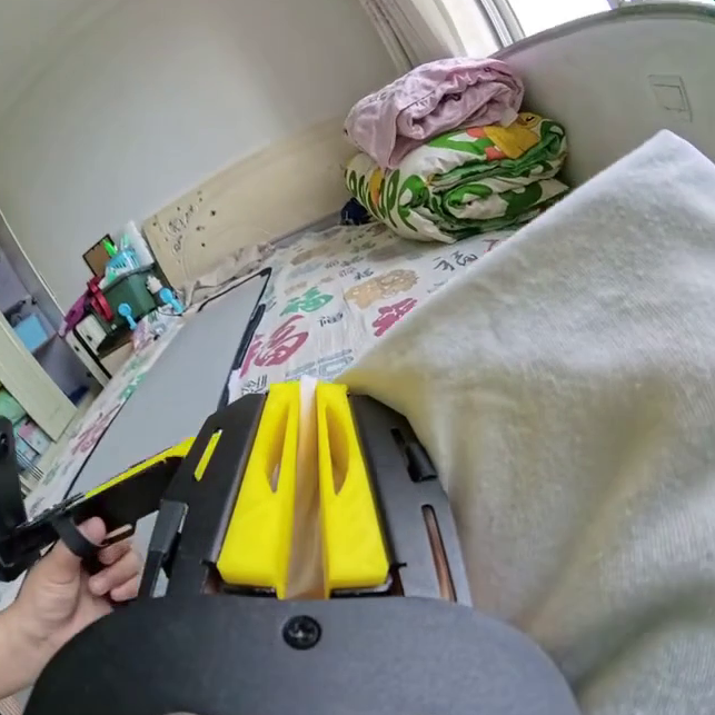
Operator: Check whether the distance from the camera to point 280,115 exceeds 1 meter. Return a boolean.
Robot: True
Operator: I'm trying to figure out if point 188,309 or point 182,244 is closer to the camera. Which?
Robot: Point 188,309
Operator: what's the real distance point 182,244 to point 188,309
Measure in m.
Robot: 0.91 meters
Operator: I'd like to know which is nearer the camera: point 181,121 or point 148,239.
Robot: Point 181,121
